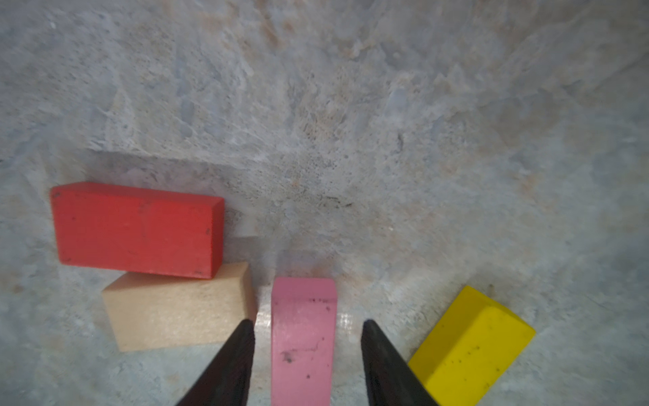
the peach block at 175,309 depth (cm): 10.0
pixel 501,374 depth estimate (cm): 11.1
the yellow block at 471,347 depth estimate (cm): 10.7
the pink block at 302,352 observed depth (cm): 10.5
